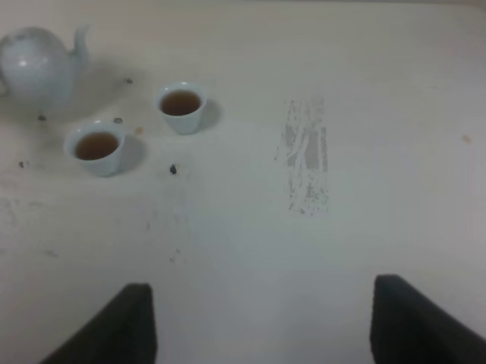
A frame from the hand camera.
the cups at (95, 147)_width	52 mm
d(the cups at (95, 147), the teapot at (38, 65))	93 mm
